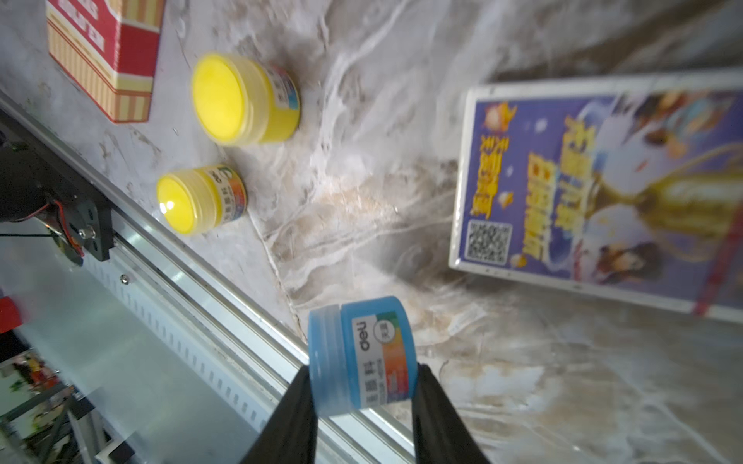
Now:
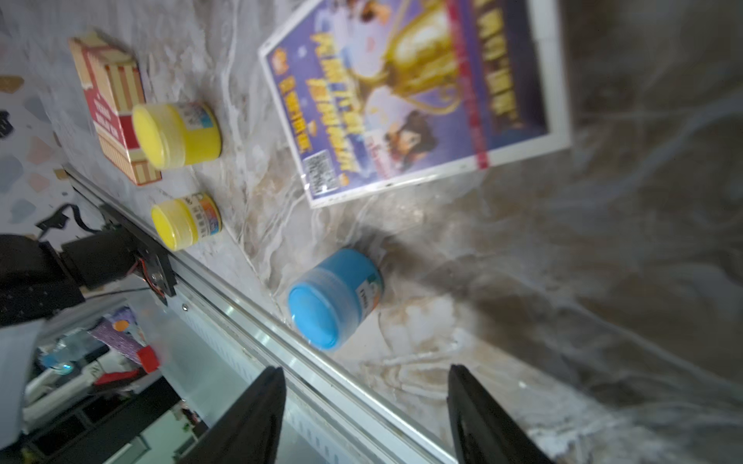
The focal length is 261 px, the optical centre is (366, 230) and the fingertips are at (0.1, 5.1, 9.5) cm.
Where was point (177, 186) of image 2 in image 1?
[179, 141]
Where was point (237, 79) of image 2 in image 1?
[363, 73]
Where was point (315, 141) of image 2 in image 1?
[500, 212]
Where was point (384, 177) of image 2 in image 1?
[575, 279]
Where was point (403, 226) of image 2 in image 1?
[524, 301]
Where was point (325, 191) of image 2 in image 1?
[483, 259]
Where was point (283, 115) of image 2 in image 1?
[466, 168]
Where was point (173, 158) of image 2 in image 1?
[251, 136]
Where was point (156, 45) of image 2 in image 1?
out of view
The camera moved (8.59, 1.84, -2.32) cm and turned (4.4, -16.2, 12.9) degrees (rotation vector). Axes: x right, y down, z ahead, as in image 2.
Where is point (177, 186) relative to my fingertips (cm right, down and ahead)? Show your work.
Match in image 1: (179, 141)
Lens distortion: small
Corrected for the turn = (179, 141) rotated by (-4.4, 16.2, -12.9) degrees = (265, 203)
Disparity in x = 265 - 177 = 88 px
Pixels from centre = 265 - 366 = -101 px
Depth = (focal length × move right - pixels from centre × move ahead) / disparity = (261 × 8.59 - (-101) × (-2.32)) / 88 = (2241.99 - 234.32) / 88 = 2007.67 / 88 = 22.8 cm
Right of the camera ≈ -16.5 cm
Down from the camera ≈ -3.6 cm
Offset = (right, down, depth) - fingertips = (-16.5, -3.6, 22.8) - (0.1, 5.1, 9.5) = (-16.6, -8.7, 13.3) cm
If I closed now, would that point be between the fingertips? no
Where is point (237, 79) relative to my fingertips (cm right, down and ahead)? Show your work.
Match in image 1: (363, 73)
Lens distortion: small
Corrected for the turn = (363, 73) rotated by (-4.4, 16.2, -12.9) degrees = (404, 93)
Disparity in x = 404 - 237 = 167 px
Pixels from centre = 404 - 366 = 38 px
Depth = (focal length × move right - pixels from centre × move ahead) / disparity = (261 × 8.59 - 38 × (-2.32)) / 167 = (2241.99 - (-88.16)) / 167 = 2330.15 / 167 = 14.0 cm
Right of the camera ≈ -6.9 cm
Down from the camera ≈ -7.6 cm
Offset = (right, down, depth) - fingertips = (-6.9, -7.6, 14.0) - (0.1, 5.1, 9.5) = (-7.0, -12.7, 4.5) cm
If I closed now, would that point be between the fingertips? no
